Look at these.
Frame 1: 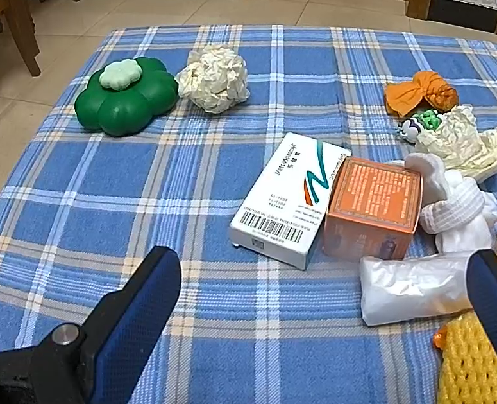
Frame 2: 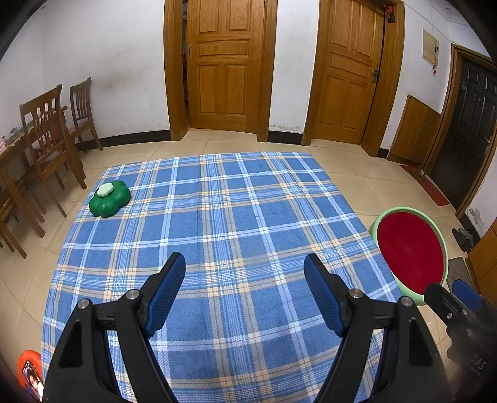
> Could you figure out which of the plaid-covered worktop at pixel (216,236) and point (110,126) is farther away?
Point (110,126).
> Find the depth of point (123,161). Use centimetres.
154.7 cm.
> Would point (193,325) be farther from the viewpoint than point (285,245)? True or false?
False.
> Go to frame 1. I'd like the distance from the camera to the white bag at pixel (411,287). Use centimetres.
18.6 cm.
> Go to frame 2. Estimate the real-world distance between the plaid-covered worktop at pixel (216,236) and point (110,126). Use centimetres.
226.0 cm.
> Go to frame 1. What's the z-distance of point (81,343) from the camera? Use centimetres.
7.6 cm.
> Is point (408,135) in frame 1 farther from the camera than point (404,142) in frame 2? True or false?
False.
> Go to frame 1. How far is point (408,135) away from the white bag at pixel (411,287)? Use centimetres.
14.6 cm.
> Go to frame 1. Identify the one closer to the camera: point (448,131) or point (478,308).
Point (478,308).
